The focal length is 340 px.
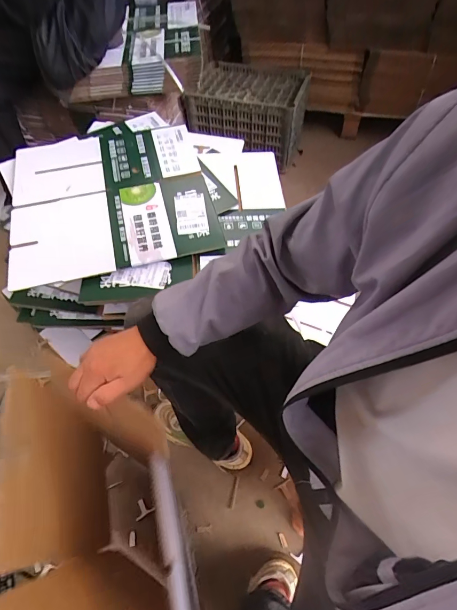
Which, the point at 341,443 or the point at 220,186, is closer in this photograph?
the point at 341,443

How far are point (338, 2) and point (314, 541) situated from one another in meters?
1.495

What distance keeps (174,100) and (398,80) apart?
33.70 inches

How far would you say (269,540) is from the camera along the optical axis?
81.5cm

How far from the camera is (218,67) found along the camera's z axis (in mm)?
1361

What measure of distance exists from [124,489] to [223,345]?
0.570 meters

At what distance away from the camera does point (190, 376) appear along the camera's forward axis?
0.576m

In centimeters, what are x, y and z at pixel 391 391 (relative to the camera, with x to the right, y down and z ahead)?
(15.4, 8.1, 31.8)

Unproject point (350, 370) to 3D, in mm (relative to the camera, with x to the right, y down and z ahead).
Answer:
(105, 56, 291)

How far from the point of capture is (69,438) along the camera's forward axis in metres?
1.028

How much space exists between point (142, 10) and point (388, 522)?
1.441 metres

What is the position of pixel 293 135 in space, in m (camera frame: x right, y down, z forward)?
(0.263, -0.679, 1.356)

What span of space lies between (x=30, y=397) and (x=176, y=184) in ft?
2.602

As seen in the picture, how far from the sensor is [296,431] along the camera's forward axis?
375 millimetres

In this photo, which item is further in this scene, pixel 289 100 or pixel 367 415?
pixel 289 100

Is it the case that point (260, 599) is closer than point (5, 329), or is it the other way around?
point (260, 599)

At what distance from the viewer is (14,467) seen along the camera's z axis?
37.64 inches

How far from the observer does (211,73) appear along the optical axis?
4.292 feet

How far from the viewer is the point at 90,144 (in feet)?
3.303

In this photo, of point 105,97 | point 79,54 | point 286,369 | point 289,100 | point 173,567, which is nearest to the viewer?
point 286,369

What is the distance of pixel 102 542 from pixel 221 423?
49.4 cm

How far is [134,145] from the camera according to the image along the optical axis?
0.969 metres

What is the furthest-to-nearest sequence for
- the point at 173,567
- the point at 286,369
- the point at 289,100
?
the point at 289,100
the point at 173,567
the point at 286,369
